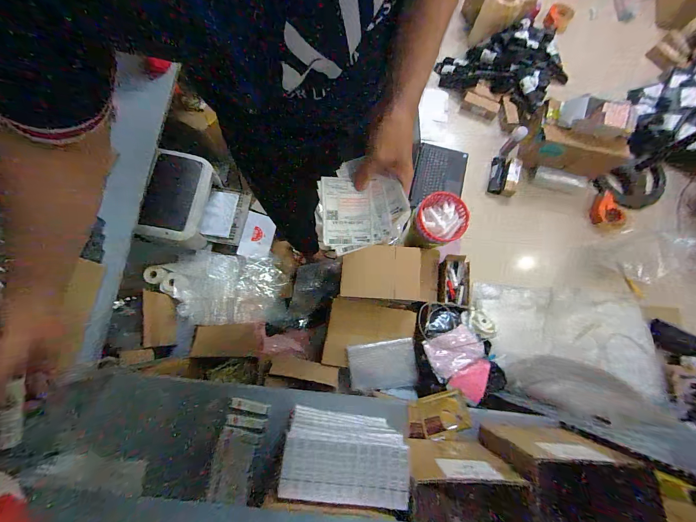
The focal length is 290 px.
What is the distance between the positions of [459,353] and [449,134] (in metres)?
1.251

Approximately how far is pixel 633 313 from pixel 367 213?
172.7cm

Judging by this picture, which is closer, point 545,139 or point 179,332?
point 179,332

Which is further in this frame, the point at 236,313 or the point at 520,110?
the point at 520,110

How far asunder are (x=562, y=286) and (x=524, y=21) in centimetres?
142.5

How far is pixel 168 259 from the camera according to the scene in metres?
1.192

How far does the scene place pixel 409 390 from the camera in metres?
1.088

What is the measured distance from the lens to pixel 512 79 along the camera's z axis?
1.598 meters

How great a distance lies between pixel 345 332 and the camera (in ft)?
3.954

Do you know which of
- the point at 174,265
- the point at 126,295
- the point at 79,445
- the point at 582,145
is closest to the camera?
the point at 79,445

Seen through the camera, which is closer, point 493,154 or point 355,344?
point 355,344

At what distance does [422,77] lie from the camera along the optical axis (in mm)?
375

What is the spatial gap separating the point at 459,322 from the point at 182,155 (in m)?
1.285

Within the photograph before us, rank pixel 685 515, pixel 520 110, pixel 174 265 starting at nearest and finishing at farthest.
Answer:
pixel 685 515, pixel 174 265, pixel 520 110

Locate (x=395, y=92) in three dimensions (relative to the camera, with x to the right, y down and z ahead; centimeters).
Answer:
(6.1, -21.8, 38.1)

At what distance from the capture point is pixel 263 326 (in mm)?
1238

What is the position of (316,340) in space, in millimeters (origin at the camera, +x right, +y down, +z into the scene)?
(-128, 328, 1199)

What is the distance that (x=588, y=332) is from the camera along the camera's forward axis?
143.9 cm

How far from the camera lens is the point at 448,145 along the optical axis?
5.616 feet

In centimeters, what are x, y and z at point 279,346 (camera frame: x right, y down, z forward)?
(-28.1, 35.2, 120.6)

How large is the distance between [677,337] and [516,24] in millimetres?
1763

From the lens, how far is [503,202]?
1608 millimetres

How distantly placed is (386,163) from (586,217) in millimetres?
1701
